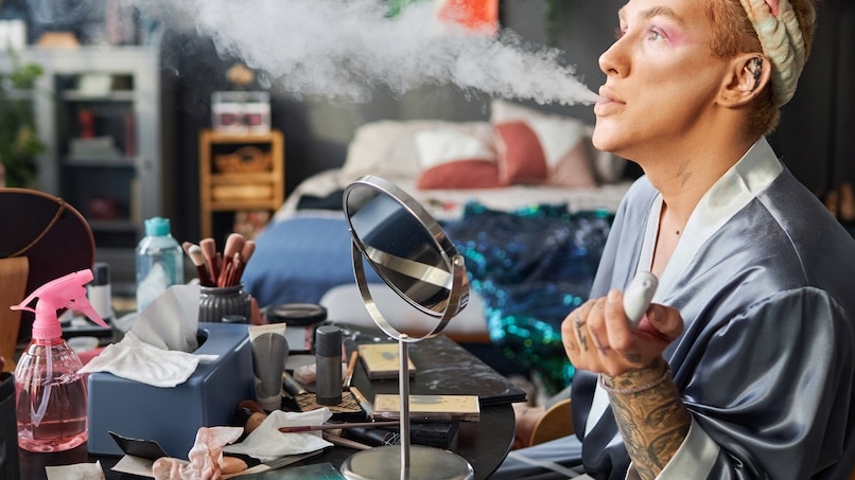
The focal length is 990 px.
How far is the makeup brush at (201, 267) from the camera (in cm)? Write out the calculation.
Edge pixels: (189, 242), (209, 287)
Physical size across the line of sight ≈ 8.1 cm
Size in the image = sqrt((209 - 189)^2 + (287 - 242)^2) = 49 px
Distance = focal length * physical size / size in the image = 990 * 8.1 / 49 = 163.7 cm
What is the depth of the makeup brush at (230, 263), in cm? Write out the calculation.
Edge pixels: (238, 234), (226, 287)
Physical size across the line of sight ≈ 9.1 cm
Size in the image = sqrt((238 - 226)^2 + (287 - 234)^2) = 54 px
Distance = focal length * physical size / size in the image = 990 * 9.1 / 54 = 166.8 cm
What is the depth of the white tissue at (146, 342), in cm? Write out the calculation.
Edge pixels: (100, 372), (193, 284)
Physical size across the line of sight ≈ 17.3 cm
Size in the image = sqrt((193 - 100)^2 + (372 - 284)^2) = 128 px
Distance = focal length * physical size / size in the image = 990 * 17.3 / 128 = 133.8 cm
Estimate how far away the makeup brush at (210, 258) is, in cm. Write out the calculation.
Edge pixels: (201, 239), (215, 285)
Physical size across the line of sight ≈ 8.0 cm
Size in the image = sqrt((215 - 201)^2 + (285 - 239)^2) = 48 px
Distance = focal length * physical size / size in the image = 990 * 8.0 / 48 = 165.0 cm
